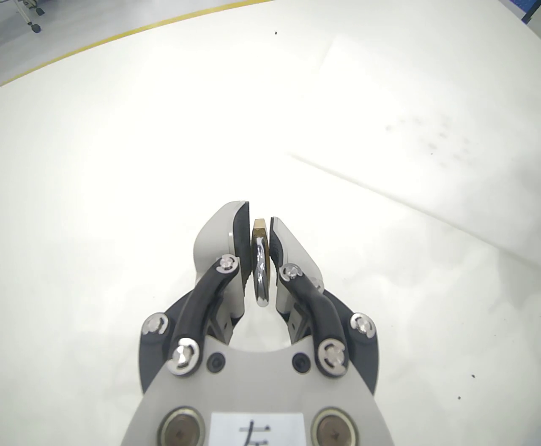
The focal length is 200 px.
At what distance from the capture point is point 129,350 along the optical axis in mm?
152

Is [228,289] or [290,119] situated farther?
[290,119]

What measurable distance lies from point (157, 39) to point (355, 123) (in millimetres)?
272

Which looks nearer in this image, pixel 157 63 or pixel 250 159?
pixel 250 159

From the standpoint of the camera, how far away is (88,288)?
16.2 centimetres

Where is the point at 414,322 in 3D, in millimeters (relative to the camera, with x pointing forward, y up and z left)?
(163, -84, -128)

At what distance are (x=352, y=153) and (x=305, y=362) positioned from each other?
0.197 metres

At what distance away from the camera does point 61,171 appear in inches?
7.42

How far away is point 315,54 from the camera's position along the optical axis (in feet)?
0.787

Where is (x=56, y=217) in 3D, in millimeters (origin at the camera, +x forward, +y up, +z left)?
(176, 5, 191)

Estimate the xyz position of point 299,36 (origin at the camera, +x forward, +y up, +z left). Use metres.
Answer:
(0.249, 0.242, -0.047)

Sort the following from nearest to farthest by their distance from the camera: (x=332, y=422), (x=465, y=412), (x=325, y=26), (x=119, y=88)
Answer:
(x=332, y=422) < (x=465, y=412) < (x=119, y=88) < (x=325, y=26)

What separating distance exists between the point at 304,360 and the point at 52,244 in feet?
0.755

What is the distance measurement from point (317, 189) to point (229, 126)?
11.1cm

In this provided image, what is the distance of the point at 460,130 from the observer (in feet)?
0.706

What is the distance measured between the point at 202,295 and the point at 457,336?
0.220 metres

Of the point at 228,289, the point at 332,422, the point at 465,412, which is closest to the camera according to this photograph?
the point at 332,422

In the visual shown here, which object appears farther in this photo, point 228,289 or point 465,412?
point 465,412

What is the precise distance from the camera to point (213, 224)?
0.100 metres

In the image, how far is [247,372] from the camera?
0.057 m

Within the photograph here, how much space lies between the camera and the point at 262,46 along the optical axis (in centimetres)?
24.2

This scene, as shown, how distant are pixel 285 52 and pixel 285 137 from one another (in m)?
0.128

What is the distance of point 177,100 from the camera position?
0.215 m
